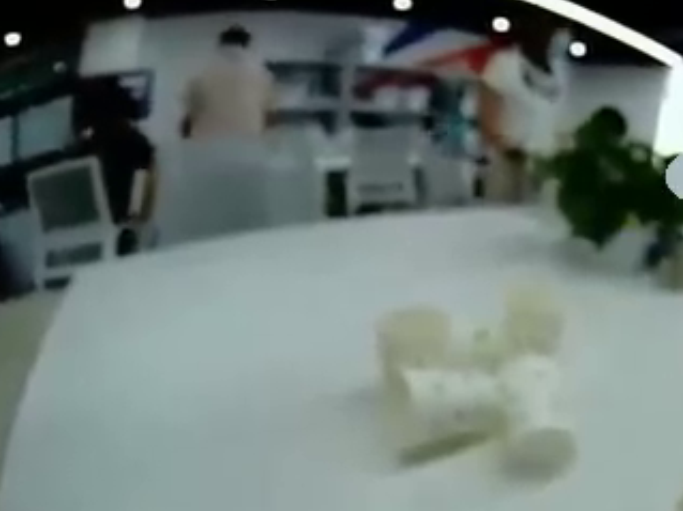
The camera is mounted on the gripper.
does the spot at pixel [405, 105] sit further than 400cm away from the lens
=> yep
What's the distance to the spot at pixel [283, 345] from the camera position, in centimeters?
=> Close to 56.5cm.
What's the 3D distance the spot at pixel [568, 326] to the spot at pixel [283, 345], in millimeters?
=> That's roughly 390mm.
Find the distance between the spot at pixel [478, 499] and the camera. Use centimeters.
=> Its depth is about 29.3cm.
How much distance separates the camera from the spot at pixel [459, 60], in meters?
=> Looks like 5.580m.
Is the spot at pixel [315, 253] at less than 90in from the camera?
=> yep
